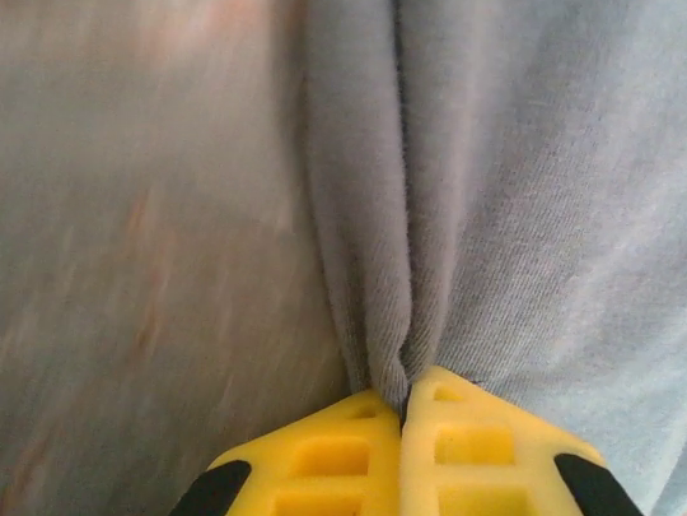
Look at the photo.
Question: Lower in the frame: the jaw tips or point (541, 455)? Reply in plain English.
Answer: Point (541, 455) is lower in the frame.

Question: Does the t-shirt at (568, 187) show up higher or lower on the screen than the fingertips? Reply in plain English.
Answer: In the frame, the t-shirt at (568, 187) appears higher than the fingertips.

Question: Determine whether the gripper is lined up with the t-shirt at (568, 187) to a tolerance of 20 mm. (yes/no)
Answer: no

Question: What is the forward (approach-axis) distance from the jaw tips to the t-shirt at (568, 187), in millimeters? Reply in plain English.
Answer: The remaining forward travel before the fingers are even with the t-shirt at (568, 187) is 29 mm.

